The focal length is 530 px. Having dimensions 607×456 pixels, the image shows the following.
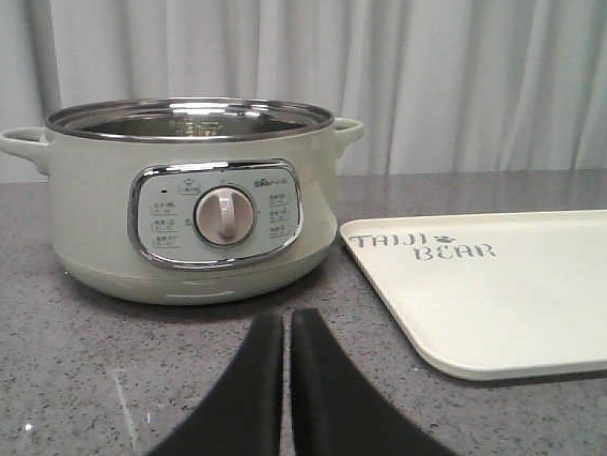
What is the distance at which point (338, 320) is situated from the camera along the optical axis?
1.296 feet

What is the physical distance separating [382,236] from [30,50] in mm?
526

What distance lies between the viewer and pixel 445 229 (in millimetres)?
572

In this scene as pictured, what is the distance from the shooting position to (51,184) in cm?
39.2

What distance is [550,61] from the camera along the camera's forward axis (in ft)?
2.713

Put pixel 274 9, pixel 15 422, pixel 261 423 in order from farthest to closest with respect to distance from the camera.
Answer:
pixel 274 9, pixel 15 422, pixel 261 423

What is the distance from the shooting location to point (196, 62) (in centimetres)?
72.4

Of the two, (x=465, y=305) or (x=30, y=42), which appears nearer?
(x=465, y=305)

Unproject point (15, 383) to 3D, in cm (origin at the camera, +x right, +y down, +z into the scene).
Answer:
(-17.3, 9.3, 31.7)

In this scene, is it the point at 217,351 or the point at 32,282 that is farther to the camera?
the point at 32,282

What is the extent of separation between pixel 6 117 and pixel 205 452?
771 mm

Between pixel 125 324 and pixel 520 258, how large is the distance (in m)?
0.354

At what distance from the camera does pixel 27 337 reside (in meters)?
0.363

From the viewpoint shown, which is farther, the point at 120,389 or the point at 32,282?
the point at 32,282

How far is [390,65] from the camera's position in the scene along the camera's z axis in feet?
2.567

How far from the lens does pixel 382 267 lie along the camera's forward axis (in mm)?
476

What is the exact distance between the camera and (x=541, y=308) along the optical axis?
411 mm

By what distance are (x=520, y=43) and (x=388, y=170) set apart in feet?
0.874

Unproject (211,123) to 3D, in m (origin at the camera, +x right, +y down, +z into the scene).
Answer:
(-0.098, -0.110, 0.554)

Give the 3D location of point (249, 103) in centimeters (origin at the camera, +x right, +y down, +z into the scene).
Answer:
(-5.6, -13.1, 54.9)

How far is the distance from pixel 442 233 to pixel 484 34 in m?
0.394

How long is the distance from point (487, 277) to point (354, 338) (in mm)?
156

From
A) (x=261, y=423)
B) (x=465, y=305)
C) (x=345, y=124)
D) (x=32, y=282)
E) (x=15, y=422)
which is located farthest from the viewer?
(x=345, y=124)
